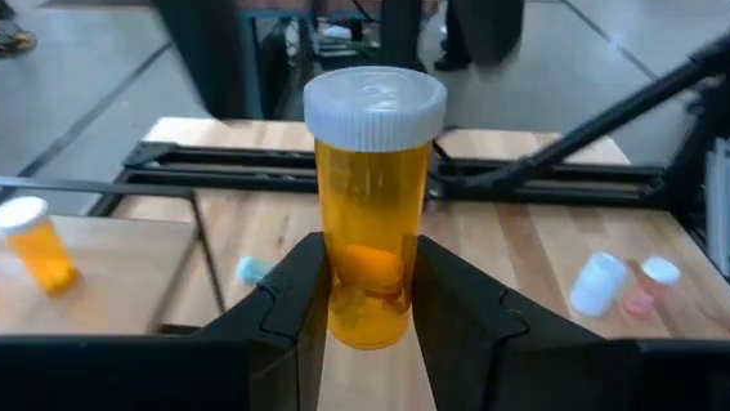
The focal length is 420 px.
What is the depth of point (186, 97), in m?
2.66
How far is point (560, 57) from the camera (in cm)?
312.4
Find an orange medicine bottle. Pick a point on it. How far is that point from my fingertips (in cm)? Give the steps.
Where the fingertips would meet: at (375, 255), depth ≈ 11.0 cm
Orange medicine bottle: at (18, 219), depth ≈ 23.3 cm
Forward = object depth - fingertip depth = 23.3 - 11.0 = 12.3 cm
Right of the fingertips ≈ -19.0 cm
Down from the fingertips ≈ 0.2 cm
Straight-line distance = sqrt(forward^2 + right^2 + down^2) = sqrt(12.3^2 + (-19.0)^2 + 0.2^2) = 22.6 cm
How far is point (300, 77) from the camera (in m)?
2.55
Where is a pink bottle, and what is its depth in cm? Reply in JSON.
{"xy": [662, 273], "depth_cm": 37.7}
